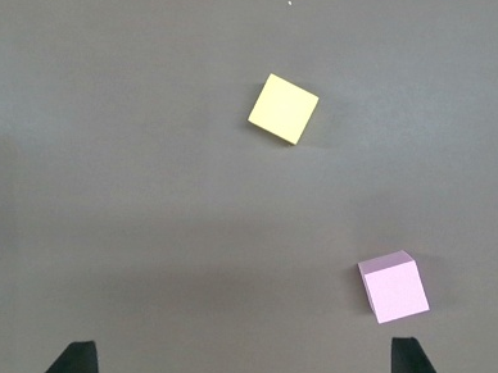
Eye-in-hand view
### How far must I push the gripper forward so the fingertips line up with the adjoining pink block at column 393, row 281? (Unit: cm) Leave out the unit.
38.9

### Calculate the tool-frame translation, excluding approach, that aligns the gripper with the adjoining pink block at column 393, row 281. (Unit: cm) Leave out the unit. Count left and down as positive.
[-14.6, 11.6]

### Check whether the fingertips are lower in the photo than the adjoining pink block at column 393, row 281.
yes

